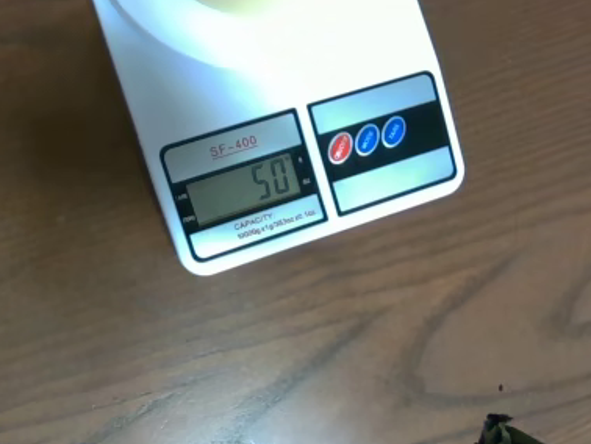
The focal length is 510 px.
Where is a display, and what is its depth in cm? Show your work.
Pixel: (258, 185)
Endpoints: (193, 205), (294, 173)
Size in the image = √((294 - 193)² + (205 - 173)²) = 106 px
Real size ≈ 5.0 cm
Distance from the camera = focal length · real size / size in the image = 510 · 5.0 / 106 = 24.1 cm
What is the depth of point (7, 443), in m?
0.236
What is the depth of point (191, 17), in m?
0.209
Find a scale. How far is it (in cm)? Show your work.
Pixel: (283, 85)
Endpoints: (139, 137), (430, 42)
Size in the image = √((430 - 139)² + (137 - 42)²) = 306 px
Real size ≈ 15.1 cm
Distance from the camera = focal length · real size / size in the image = 510 · 15.1 / 306 = 25.2 cm
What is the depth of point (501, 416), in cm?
27.1
